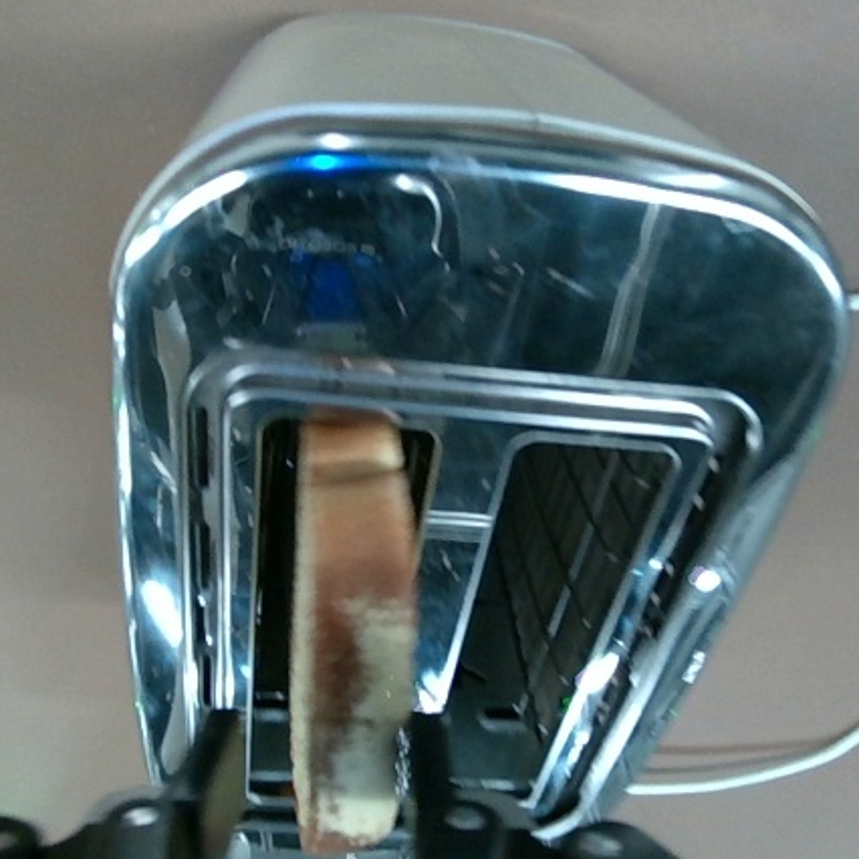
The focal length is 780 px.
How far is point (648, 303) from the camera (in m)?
0.15
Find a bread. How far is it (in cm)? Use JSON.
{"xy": [355, 531], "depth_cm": 14.9}
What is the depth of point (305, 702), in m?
0.15
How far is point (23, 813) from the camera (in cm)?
54.8
